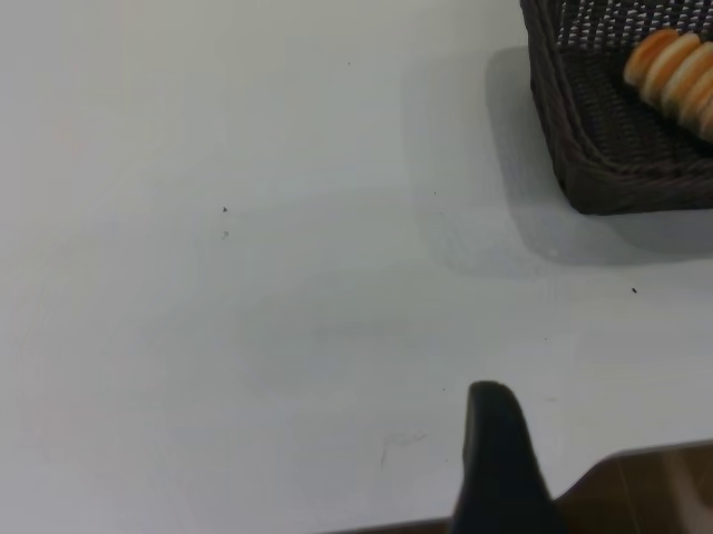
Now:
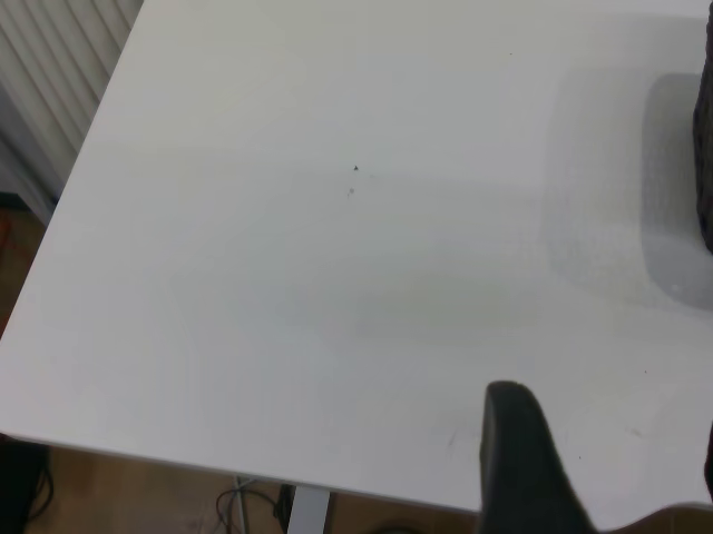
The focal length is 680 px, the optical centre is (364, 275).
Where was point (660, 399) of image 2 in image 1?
[566, 362]
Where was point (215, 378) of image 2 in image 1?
[126, 464]
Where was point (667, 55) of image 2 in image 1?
[493, 33]
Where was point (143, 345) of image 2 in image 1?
[39, 450]
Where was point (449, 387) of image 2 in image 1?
[368, 405]
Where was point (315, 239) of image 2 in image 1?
[199, 292]
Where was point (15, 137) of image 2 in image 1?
out of view
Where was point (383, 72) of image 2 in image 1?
[227, 108]
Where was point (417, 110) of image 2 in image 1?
[270, 138]
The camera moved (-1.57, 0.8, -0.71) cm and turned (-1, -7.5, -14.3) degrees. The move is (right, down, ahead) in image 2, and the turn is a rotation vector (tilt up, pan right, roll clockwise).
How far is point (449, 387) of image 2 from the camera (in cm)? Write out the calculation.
In image 1: (368, 405)
Lens distortion: small
With the camera's turn undone = (368, 405) rotated by (1, 7.5, 14.3) degrees = (425, 402)
Disparity in x = 425 − 449 = -24 px
Pixels from centre = 425 − 364 = 61 px
Depth = (focal length × move right − pixels from centre × move ahead) / disparity = (680 × (-1.57) − 61 × (-0.71)) / (-24) = (-1067.6 − (-43.31)) / (-24) = -1024.29 / (-24) = 42.7 cm
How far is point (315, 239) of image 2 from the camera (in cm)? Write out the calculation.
In image 1: (199, 292)
Lens distortion: small
With the camera's turn undone = (199, 292) rotated by (1, 7.5, 14.3) degrees = (292, 251)
Disparity in x = 292 − 315 = -23 px
Pixels from centre = 292 − 364 = -72 px
Depth = (focal length × move right − pixels from centre × move ahead) / disparity = (680 × (-1.57) − (-72) × (-0.71)) / (-23) = (-1067.6 − 51.12) / (-23) = -1118.72 / (-23) = 48.6 cm
